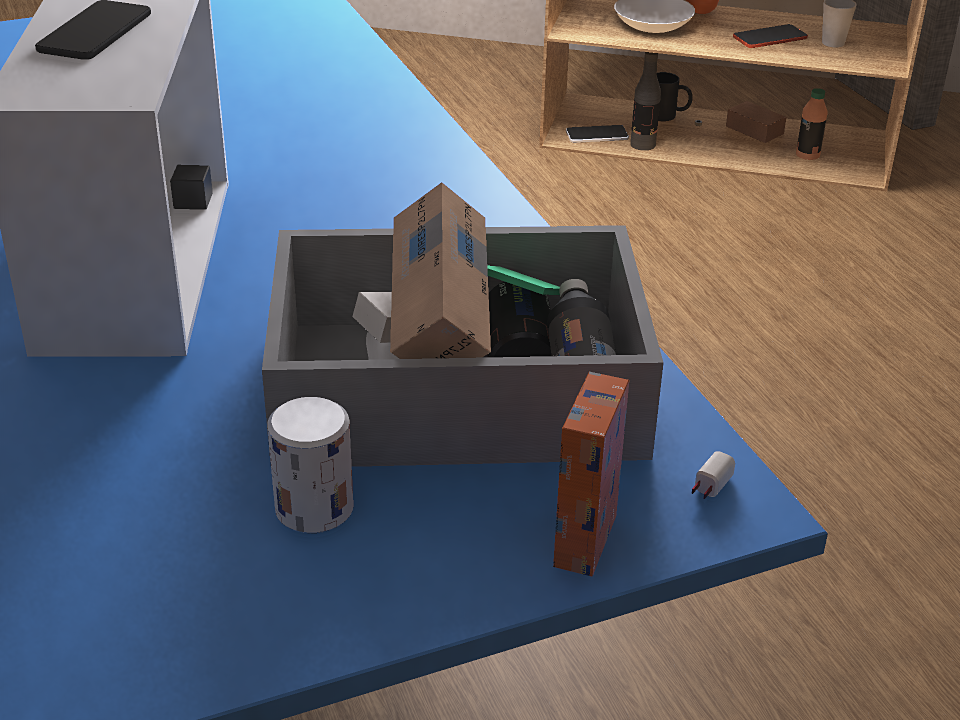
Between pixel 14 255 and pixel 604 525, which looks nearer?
pixel 604 525

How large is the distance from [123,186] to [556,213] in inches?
67.36

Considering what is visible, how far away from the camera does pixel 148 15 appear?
5.092ft

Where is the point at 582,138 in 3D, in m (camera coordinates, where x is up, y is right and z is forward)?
(0.523, 0.242, 3.290)

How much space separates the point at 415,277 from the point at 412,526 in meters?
0.246

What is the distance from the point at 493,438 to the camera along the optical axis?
4.495 feet

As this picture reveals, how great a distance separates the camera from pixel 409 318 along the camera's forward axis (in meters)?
1.342

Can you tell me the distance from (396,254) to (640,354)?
0.269 metres

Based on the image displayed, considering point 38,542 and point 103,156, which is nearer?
point 38,542

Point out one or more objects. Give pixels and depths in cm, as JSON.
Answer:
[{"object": "box", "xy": [440, 279], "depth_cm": 133.9}]

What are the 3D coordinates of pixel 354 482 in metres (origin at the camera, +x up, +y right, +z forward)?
(-0.120, -0.123, 1.362)

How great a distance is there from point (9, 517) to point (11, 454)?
0.096m

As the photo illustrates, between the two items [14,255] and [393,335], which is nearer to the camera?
[393,335]

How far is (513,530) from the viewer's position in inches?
51.55

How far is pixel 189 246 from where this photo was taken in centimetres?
170.0

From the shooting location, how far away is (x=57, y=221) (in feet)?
4.682

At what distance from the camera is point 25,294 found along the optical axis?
1.477 m

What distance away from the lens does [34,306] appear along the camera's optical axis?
4.876 feet
